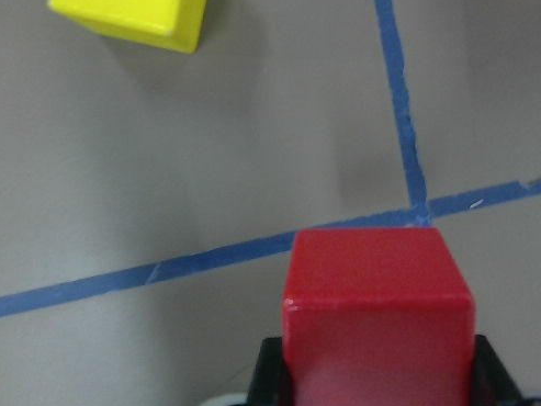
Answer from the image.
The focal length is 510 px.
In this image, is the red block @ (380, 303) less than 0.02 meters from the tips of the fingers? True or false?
false
